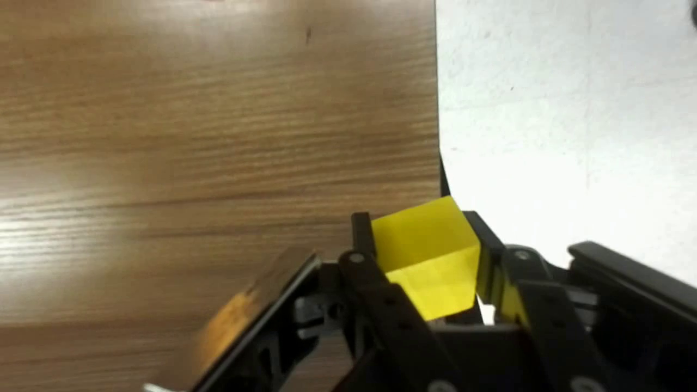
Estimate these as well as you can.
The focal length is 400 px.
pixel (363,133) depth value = 25 cm
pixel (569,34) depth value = 87 cm
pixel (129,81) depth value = 24 cm
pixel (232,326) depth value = 10 cm
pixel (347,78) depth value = 24 cm
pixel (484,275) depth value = 14 cm
